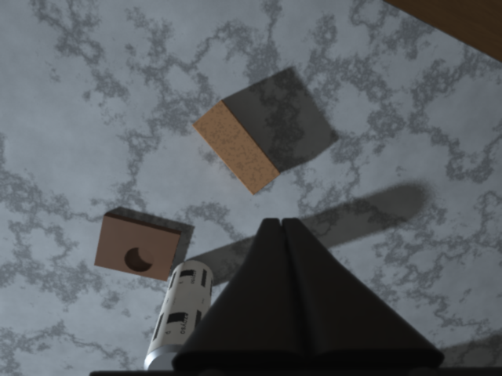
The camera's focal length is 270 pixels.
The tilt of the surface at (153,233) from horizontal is 0 deg.
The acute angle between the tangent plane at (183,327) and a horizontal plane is 90 deg.
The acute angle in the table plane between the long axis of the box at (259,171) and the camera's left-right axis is 51 deg.
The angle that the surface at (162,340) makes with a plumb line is 0 deg.
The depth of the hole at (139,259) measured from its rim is 8mm.
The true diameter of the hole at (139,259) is 36mm.
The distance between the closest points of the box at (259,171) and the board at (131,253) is 105mm.
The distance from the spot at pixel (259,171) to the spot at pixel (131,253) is 198mm.
